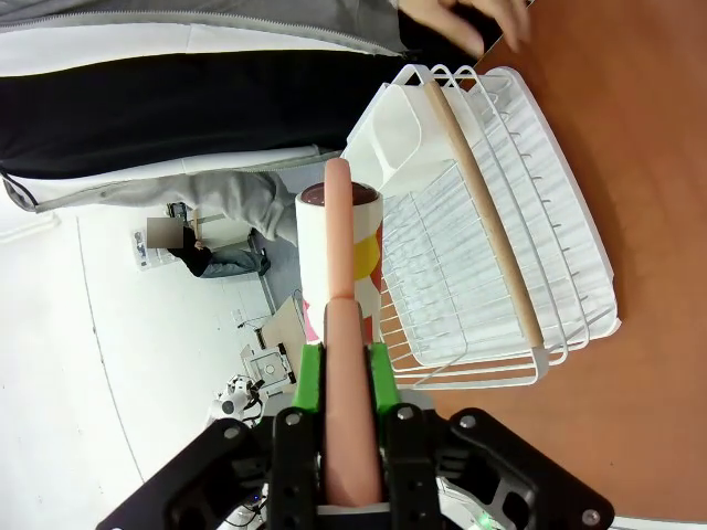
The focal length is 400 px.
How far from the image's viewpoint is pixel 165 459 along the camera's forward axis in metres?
4.271

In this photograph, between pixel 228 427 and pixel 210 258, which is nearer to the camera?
pixel 228 427

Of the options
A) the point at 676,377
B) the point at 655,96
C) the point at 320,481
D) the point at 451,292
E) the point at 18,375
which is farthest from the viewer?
the point at 18,375

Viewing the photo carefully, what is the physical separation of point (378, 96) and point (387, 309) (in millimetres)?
487

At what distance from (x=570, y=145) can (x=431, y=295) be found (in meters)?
0.356

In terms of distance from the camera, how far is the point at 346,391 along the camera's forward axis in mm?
125

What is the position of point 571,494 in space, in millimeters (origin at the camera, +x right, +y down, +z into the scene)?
(50, 51, 72)

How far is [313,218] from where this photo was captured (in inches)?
7.42

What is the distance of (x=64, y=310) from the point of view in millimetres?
4235

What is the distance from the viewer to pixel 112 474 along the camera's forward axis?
3.952 meters

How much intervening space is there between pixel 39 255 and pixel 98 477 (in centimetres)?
304.1

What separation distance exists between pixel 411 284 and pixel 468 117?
0.370 metres

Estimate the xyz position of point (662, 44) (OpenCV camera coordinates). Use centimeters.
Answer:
(26.2, -19.4, 22.6)

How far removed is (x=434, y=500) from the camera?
3.09 inches

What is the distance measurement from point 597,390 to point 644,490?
0.484 feet

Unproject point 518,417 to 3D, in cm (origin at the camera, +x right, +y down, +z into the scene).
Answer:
(23.6, 21.1, 51.8)

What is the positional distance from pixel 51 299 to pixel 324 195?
565.2 centimetres

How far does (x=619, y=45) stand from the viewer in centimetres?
26.4

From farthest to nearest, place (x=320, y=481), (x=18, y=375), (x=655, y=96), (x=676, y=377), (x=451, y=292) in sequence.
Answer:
1. (x=18, y=375)
2. (x=451, y=292)
3. (x=676, y=377)
4. (x=655, y=96)
5. (x=320, y=481)

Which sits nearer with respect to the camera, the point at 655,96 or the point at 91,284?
the point at 655,96

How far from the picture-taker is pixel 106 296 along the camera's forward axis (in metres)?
4.512

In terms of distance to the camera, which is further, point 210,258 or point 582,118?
point 210,258

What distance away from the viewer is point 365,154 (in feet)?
1.452
